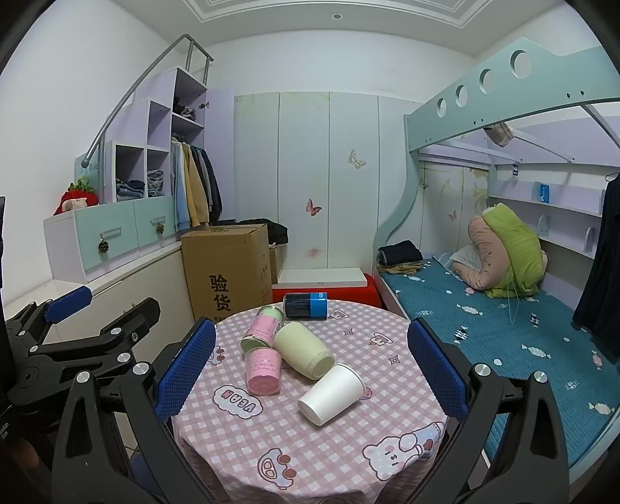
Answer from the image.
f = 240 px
[request] For my depth test, please say which of the white cup at (x=331, y=394) and the spot at pixel (x=299, y=256) is the farther object.
[reply] That's the spot at pixel (x=299, y=256).
[request] Calculate the distance from the spot at pixel (x=298, y=266) to the white cup at (x=331, y=394). Use meters.
[reply] Roughly 1.66 meters.
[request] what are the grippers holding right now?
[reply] they aren't holding anything, both are open and empty.
[request] Which one is closer up, the table at (x=310, y=446) or the spot at pixel (x=364, y=145)?
[reply] Pretty sure it's the table at (x=310, y=446).
[request] What distance separates the spot at pixel (x=186, y=142) from the camera? Use meters.
[reply] Maybe 1.61 meters.
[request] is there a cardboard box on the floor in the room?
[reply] yes, a brown one
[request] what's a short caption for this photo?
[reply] robot grippers at a bedroom table
